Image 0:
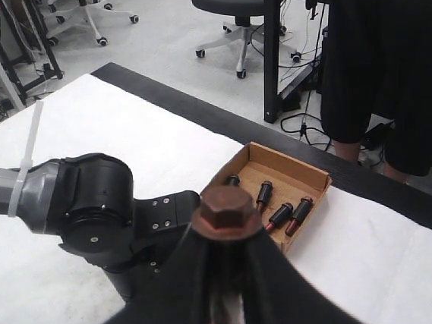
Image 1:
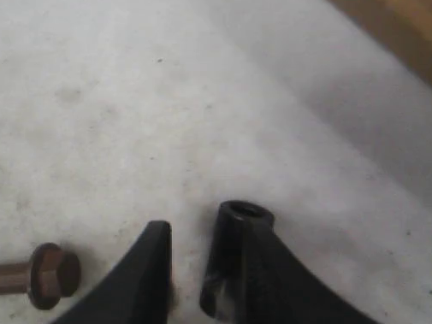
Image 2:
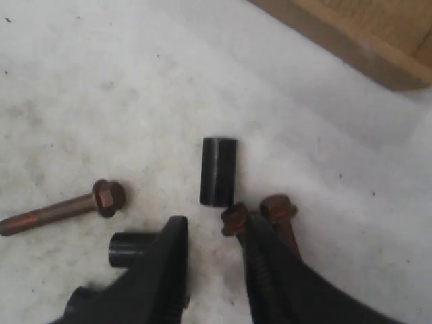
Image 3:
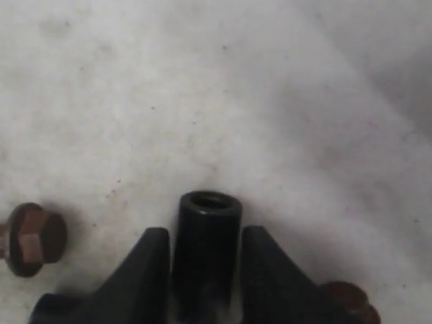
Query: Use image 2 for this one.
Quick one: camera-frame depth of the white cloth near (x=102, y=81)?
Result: about 18.6 cm
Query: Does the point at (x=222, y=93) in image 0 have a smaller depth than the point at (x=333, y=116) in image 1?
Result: no
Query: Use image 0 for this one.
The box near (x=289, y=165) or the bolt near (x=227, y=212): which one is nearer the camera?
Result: the bolt
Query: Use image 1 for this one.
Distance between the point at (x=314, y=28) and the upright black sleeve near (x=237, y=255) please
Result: about 7.4 cm
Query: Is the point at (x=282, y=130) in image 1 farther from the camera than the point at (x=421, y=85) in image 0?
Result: no
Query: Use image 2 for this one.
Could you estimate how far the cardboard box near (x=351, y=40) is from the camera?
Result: about 14.0 cm
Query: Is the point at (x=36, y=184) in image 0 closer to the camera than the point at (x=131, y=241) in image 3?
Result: no
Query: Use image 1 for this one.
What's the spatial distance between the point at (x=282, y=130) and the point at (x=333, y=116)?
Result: about 1.7 cm
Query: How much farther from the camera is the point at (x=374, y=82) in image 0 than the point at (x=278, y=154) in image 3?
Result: 88.7 cm
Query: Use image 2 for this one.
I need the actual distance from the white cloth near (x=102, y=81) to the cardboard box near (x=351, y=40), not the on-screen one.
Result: about 12.9 cm
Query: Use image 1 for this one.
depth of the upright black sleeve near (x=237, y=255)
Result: about 12.7 cm
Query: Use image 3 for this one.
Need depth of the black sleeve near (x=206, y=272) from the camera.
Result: about 11.6 cm
